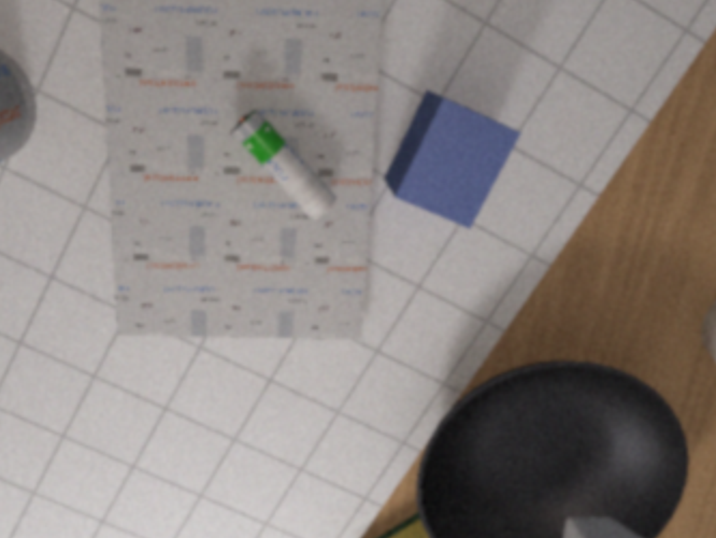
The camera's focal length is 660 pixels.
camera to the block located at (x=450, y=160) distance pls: 34.1 cm
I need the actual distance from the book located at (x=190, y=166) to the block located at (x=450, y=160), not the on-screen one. 14.0 cm
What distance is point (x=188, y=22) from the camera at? 32.6 cm
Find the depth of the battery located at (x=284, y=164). 34.1 cm
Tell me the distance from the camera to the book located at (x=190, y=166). 35.4 cm
